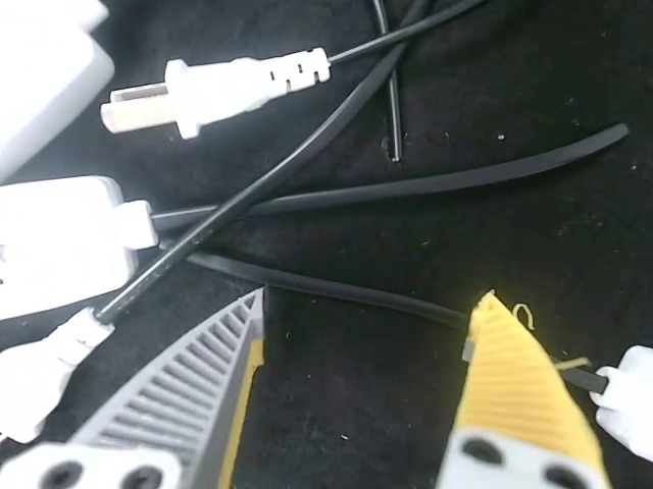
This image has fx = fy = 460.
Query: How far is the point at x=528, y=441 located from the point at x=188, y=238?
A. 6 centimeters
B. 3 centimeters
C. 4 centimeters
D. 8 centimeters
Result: D
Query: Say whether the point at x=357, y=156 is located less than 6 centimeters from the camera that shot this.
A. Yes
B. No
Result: B
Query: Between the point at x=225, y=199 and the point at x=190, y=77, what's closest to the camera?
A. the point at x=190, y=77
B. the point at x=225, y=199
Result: A
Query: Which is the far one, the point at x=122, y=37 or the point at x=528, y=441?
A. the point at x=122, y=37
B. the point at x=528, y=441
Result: A
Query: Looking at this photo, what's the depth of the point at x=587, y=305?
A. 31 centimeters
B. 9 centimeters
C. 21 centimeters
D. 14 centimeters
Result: D
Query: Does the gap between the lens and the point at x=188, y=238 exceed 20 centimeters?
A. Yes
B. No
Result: B
